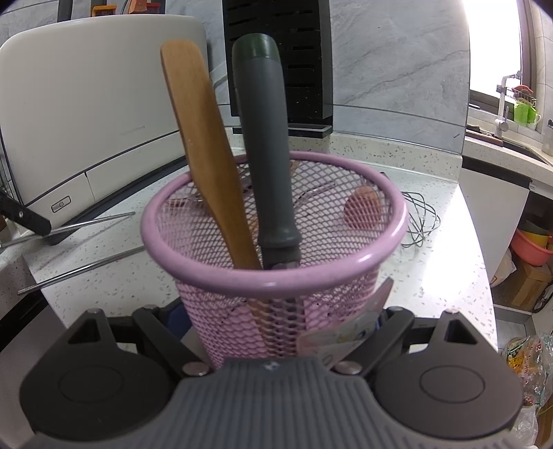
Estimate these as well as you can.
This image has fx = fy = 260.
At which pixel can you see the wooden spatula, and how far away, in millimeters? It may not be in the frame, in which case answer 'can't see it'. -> x=204, y=145, 92 millimeters
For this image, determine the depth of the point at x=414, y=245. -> ~201 millimeters
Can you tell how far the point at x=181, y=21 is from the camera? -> ~296 millimeters
